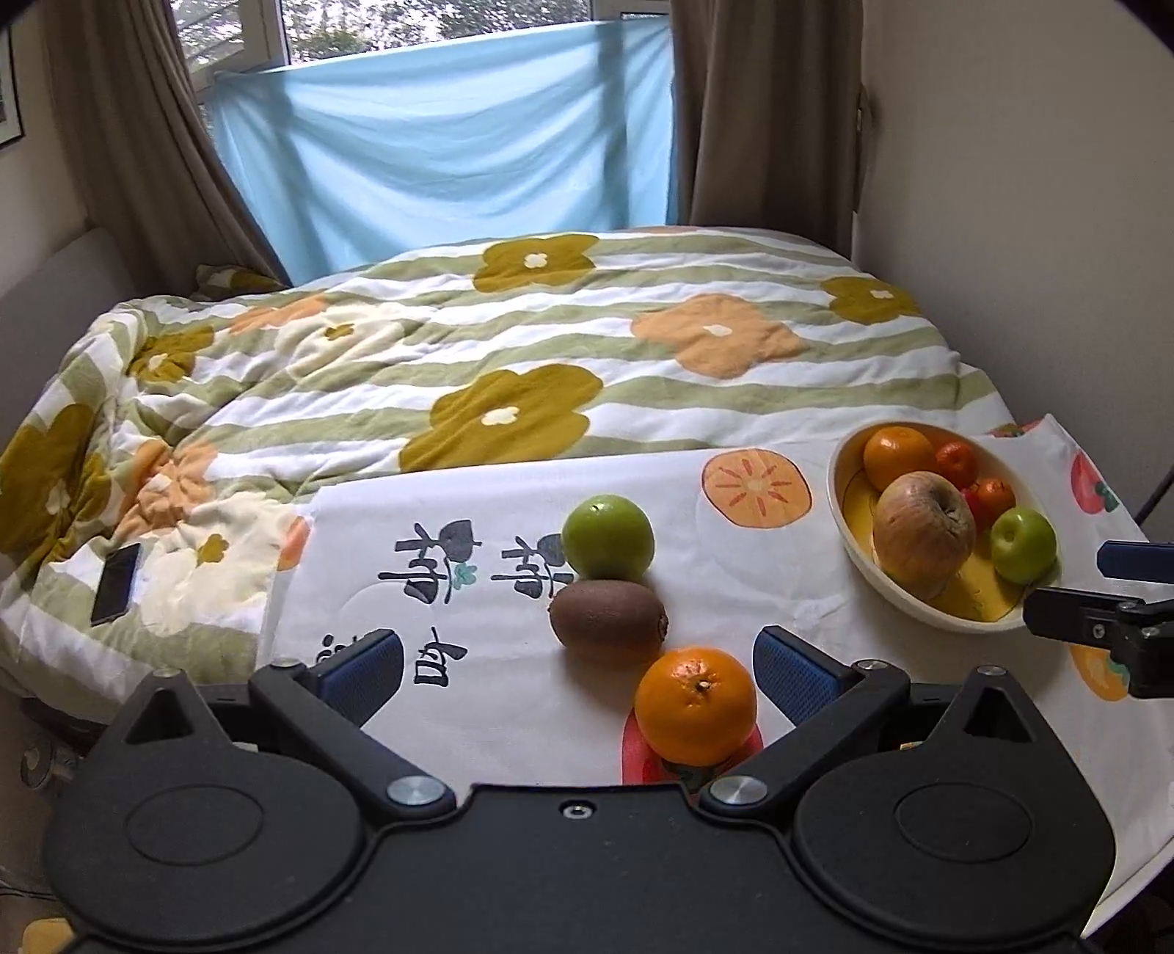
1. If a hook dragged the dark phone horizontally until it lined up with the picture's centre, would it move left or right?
right
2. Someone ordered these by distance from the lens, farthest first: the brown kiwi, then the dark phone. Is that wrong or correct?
wrong
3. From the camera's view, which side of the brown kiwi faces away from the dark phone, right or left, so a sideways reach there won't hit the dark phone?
right
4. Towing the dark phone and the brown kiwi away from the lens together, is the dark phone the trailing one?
no
